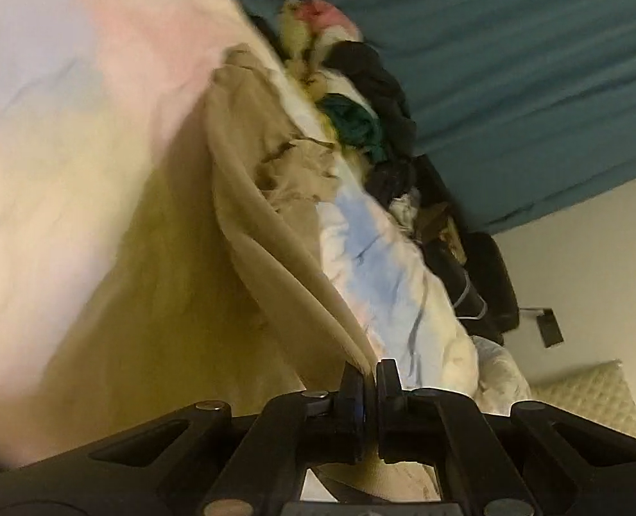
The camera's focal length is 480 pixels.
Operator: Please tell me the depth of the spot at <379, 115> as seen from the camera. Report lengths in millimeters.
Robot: 1507 mm
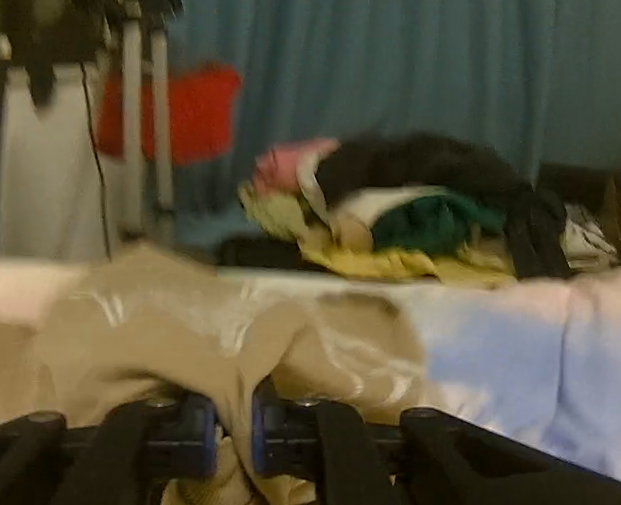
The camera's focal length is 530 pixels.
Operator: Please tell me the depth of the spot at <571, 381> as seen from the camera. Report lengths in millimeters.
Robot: 349 mm
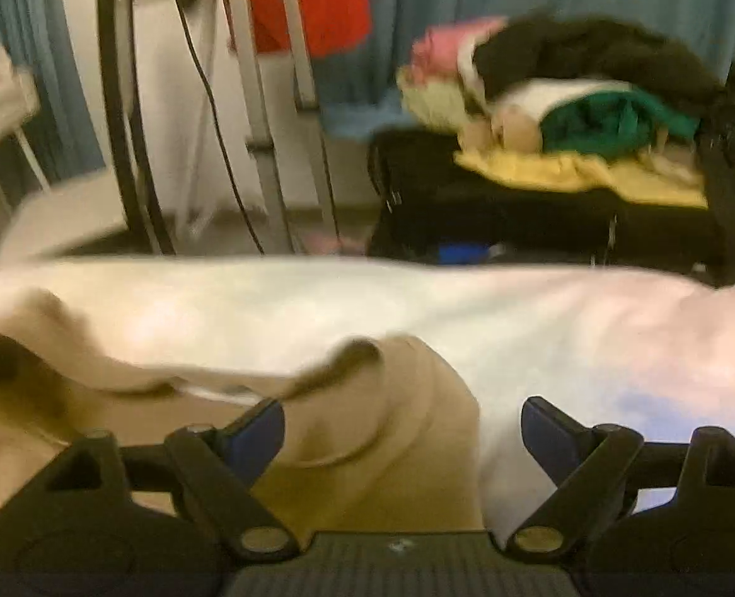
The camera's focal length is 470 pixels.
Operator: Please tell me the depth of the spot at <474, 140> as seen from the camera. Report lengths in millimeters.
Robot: 759 mm
